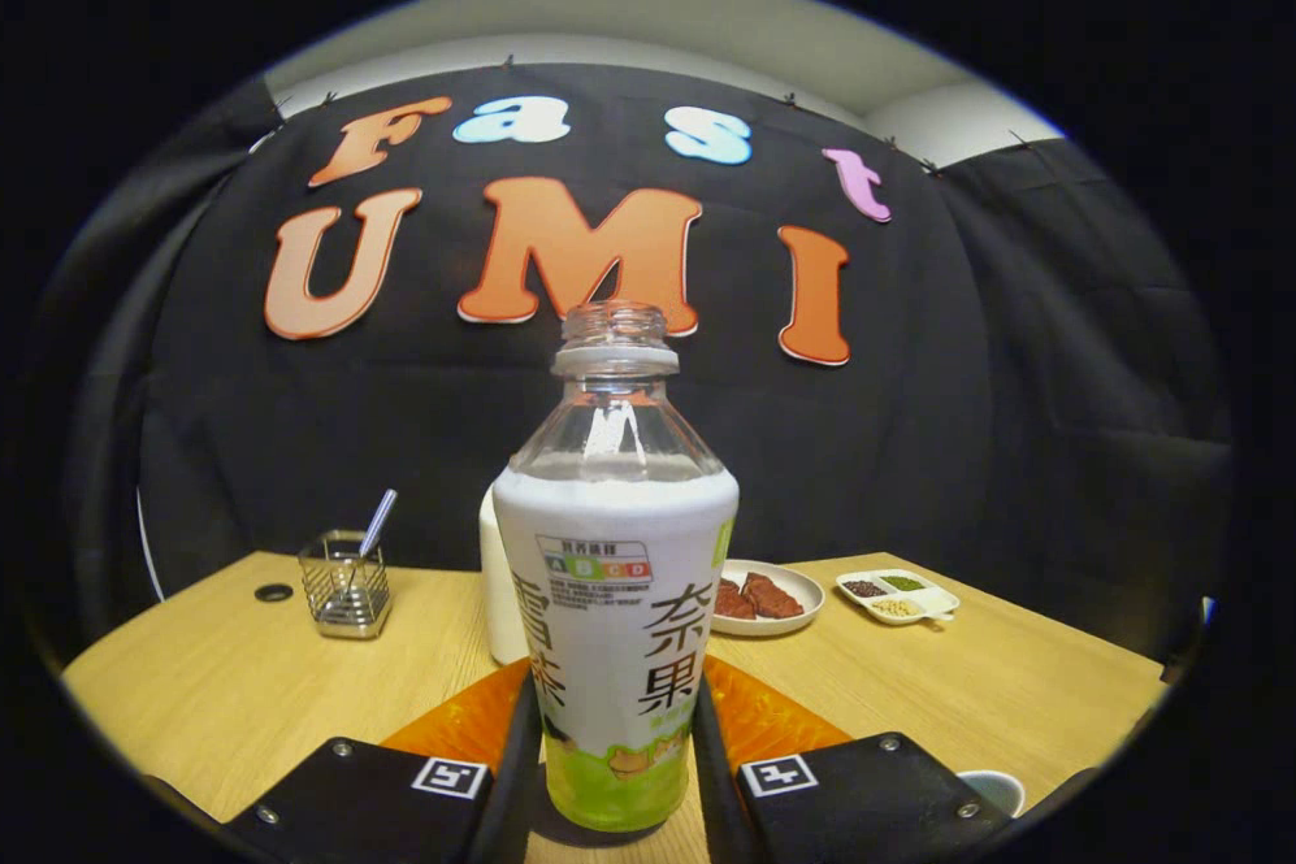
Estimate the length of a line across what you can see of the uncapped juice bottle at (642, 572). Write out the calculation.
Real size ≈ 4.9 cm
Opposite edges: (502, 546), (718, 587)
Apparent size = √((718 − 502)² + (587 − 546)²) = 220 px
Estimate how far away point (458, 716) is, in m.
0.097
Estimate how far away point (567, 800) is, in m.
0.115
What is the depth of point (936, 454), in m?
0.736
